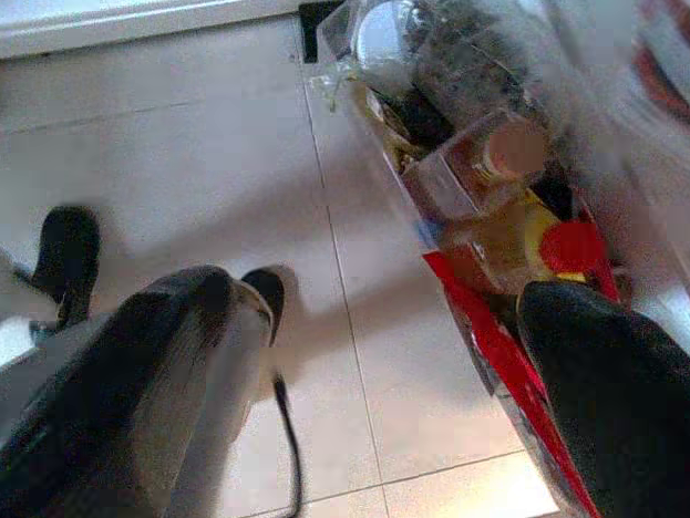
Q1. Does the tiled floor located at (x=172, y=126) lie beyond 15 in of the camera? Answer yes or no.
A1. yes

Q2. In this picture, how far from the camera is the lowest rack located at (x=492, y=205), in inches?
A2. I'd say 12.2 in.

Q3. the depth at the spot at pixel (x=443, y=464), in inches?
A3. That's 25.4 in.

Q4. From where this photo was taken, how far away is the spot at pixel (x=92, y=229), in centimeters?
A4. I'd estimate 61.2 cm.

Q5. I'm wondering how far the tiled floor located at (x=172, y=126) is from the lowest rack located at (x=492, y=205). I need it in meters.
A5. Around 0.478 m, point to point.

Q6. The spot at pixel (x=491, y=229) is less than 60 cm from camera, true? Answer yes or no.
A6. yes

